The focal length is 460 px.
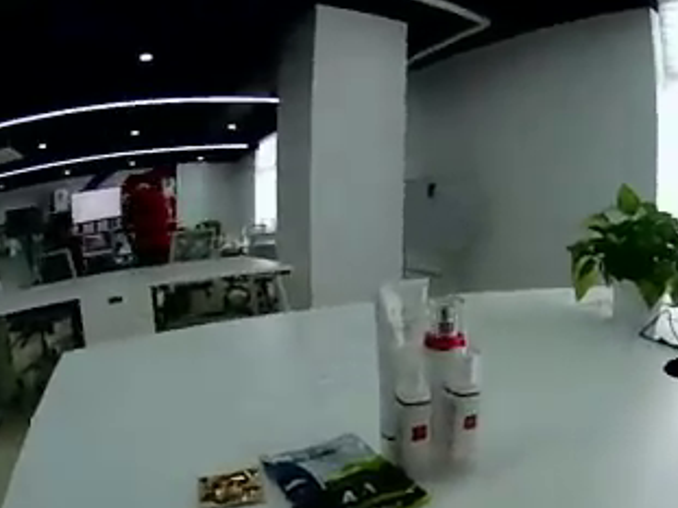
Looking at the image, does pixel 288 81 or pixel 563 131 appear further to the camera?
pixel 288 81

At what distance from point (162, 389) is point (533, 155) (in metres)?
2.831

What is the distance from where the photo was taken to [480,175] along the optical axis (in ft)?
10.760

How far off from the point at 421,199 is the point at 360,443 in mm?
3490

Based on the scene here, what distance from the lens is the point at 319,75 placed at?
2.821 m

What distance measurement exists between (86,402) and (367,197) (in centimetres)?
252.8

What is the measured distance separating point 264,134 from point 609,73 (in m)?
4.112

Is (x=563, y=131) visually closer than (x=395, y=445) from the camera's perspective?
No

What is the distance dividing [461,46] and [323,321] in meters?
3.204

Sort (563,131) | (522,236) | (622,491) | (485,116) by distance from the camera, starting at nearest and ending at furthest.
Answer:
(622,491), (563,131), (522,236), (485,116)

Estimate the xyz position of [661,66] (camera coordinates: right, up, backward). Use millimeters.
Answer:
(1756, 1265, -2073)

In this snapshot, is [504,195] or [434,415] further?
[504,195]

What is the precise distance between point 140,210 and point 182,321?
1.118 metres

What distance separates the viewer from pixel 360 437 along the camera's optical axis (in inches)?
19.40

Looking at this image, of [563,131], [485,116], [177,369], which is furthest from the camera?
[485,116]

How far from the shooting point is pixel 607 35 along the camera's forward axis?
2358mm

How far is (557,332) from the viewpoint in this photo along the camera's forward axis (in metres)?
0.954

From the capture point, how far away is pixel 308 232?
290.6 cm

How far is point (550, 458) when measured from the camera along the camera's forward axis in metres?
0.413

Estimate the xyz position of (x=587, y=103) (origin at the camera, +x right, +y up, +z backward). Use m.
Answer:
(1.472, 1.049, -2.508)

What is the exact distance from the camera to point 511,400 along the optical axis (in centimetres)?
58.3

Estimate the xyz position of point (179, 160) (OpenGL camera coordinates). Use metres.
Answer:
(-2.161, 1.378, -6.010)

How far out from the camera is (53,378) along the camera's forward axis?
0.774 metres
